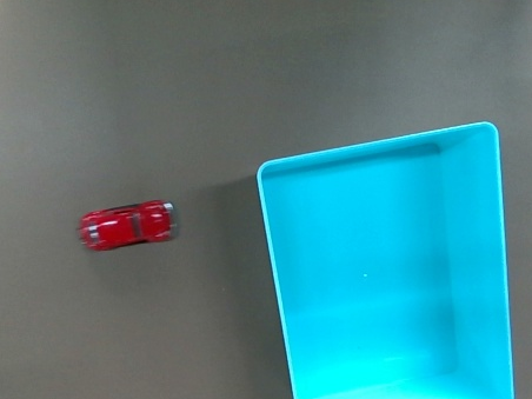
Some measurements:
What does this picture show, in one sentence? It shows a red toy car lying beside an empty bright blue bin on a grey surface.
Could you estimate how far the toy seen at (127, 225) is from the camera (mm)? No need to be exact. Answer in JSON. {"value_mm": 470}
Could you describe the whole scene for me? A small red toy car sits on a plain dark grey surface. To its right is an open, bright blue bin that looks empty and runs past the bottom edge of the photo.
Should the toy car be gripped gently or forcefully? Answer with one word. Gently
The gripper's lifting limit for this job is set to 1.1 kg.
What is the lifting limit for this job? 1.1 kg
